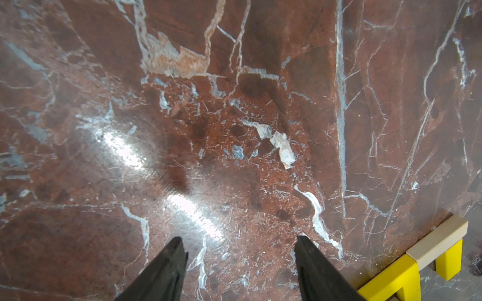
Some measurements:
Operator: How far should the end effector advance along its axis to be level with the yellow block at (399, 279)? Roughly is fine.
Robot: roughly 0.06 metres
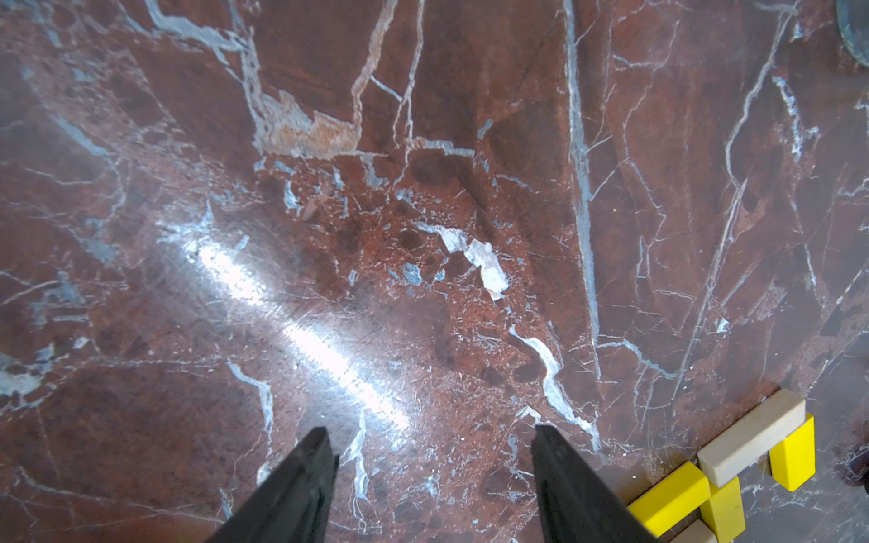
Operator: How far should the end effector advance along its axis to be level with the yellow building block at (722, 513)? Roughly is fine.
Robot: roughly 0.08 metres
